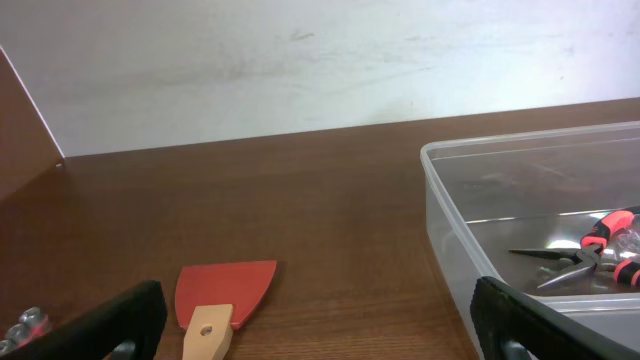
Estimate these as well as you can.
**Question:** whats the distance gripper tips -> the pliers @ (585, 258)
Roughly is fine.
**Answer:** 30 centimetres

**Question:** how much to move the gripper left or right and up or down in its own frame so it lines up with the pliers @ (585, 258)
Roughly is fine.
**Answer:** 23 centimetres right, then 11 centimetres down

